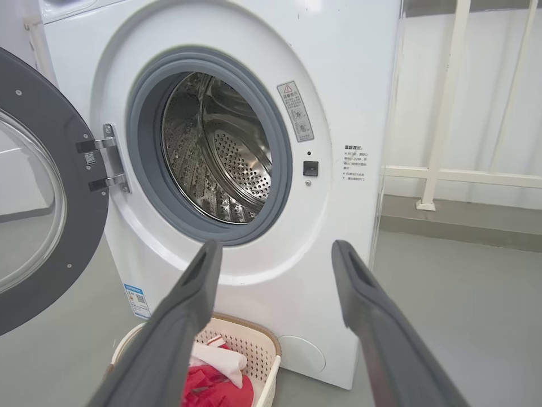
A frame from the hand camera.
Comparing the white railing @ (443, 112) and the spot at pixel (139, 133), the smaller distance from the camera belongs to the spot at pixel (139, 133).
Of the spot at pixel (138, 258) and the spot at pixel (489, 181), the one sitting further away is the spot at pixel (489, 181).
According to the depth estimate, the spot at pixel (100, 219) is 539 mm from the camera.
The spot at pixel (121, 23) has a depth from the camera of 435 mm.
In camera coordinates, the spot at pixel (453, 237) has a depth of 1081 mm.
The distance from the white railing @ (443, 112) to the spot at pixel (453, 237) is 476 mm.
